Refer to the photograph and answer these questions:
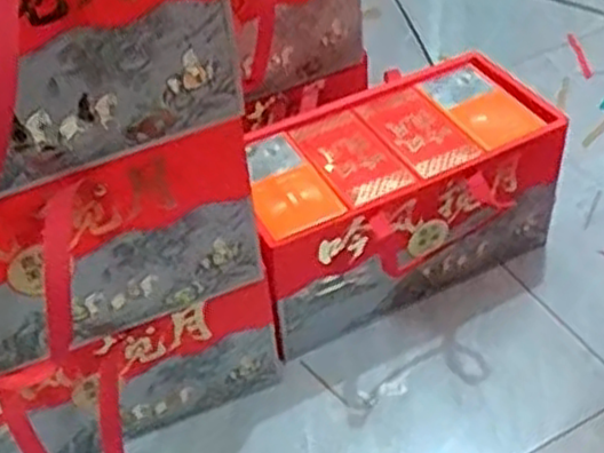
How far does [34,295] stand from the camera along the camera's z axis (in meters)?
0.741

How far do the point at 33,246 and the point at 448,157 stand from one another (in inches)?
20.11

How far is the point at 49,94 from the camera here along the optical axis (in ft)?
2.050

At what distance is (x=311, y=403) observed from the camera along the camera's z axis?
39.04 inches

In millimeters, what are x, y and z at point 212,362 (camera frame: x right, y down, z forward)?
(-100, 151, 918)

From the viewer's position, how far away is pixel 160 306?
2.683 feet

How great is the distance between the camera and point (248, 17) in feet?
3.222

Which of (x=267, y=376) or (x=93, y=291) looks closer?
(x=93, y=291)

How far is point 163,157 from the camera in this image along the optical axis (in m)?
0.713

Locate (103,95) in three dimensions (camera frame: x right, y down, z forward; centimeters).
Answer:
(-15.9, -10.5, 65.9)

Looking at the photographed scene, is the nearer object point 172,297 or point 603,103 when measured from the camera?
point 172,297

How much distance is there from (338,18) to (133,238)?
1.653ft

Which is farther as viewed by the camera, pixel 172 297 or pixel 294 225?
pixel 294 225

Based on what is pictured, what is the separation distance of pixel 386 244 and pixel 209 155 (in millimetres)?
304

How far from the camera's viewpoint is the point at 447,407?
3.208ft

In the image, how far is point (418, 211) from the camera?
96.8cm

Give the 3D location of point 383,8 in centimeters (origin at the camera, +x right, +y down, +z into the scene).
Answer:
(16.3, -43.5, 164.7)

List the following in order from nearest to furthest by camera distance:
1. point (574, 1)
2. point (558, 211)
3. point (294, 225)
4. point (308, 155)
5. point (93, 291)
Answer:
point (93, 291) → point (294, 225) → point (308, 155) → point (558, 211) → point (574, 1)

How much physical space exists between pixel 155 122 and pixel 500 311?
578mm

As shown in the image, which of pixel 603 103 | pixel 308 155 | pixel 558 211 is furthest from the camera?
pixel 603 103

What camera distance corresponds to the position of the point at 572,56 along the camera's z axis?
152.3 centimetres

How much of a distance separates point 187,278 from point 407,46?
0.869 m

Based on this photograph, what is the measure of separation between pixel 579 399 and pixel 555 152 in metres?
0.309
